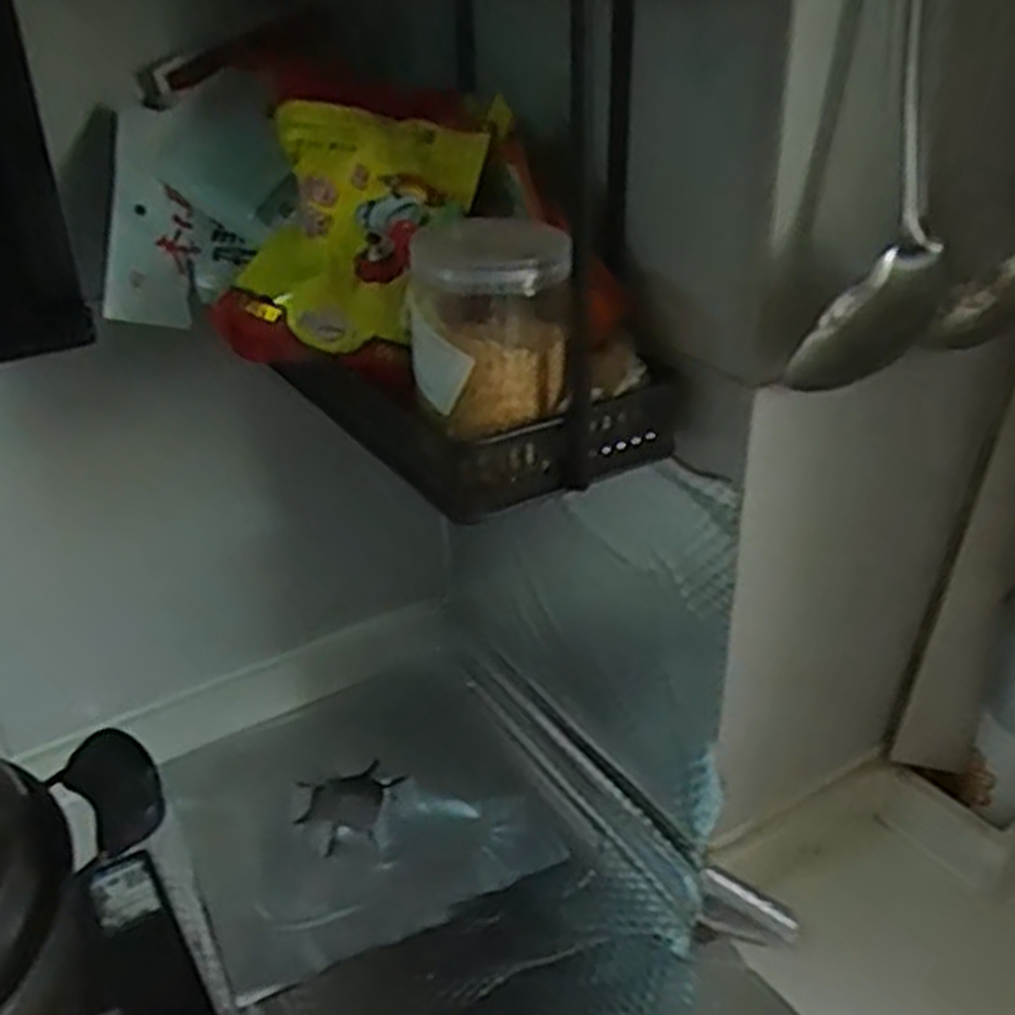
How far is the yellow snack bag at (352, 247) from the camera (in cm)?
60.8
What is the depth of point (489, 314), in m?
0.506
